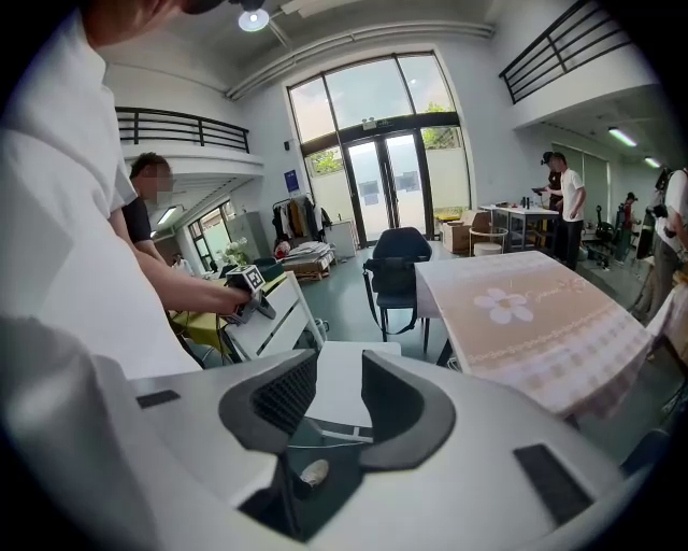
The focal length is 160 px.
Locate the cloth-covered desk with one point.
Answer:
(526,313)

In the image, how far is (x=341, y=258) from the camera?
3.500 m

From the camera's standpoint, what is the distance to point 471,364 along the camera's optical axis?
254mm

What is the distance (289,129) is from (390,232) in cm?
370.6

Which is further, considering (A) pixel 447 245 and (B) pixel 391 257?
(A) pixel 447 245

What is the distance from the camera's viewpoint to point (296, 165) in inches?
125.03

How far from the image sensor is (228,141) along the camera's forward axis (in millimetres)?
2582

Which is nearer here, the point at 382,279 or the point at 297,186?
the point at 382,279

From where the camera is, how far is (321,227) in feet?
10.616

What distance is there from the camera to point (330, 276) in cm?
280.9

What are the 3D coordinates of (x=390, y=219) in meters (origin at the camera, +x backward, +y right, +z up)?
(-3.458, 1.080, 1.220)

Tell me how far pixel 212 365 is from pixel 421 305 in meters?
2.028

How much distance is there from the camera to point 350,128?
2777 mm

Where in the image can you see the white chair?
[283, 324]

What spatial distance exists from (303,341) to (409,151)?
3.890 meters

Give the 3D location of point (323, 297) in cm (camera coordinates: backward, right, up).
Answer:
(-216.5, -26.2, -32.4)

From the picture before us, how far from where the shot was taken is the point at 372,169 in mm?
3152

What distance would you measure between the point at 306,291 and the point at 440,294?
217.7 centimetres

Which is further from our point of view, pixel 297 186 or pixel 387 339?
pixel 297 186
